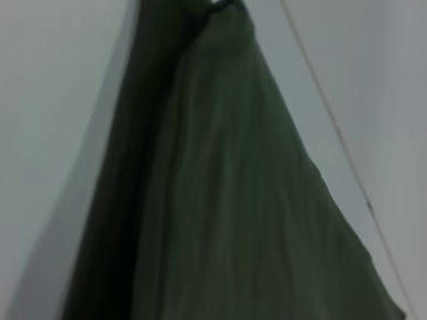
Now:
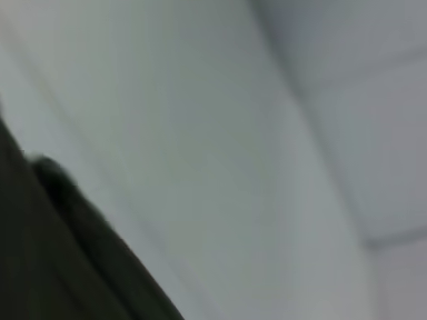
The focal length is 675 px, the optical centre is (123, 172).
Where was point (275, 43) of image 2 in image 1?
out of view
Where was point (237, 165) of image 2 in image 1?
out of view
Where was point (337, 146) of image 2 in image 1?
out of view
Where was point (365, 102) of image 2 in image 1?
out of view
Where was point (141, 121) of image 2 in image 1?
out of view
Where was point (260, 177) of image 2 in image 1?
out of view
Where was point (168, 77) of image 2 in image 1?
out of view
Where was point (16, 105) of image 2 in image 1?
out of view
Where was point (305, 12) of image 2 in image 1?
out of view
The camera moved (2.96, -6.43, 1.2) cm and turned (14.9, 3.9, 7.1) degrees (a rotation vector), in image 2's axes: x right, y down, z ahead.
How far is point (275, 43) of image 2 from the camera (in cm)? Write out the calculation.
Same point in image 1: out of view, so can't triangulate
Depth by eye: about 97.1 cm
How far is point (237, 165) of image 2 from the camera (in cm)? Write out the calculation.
Same point in image 1: out of view, so can't triangulate
Depth by eye: about 64.1 cm
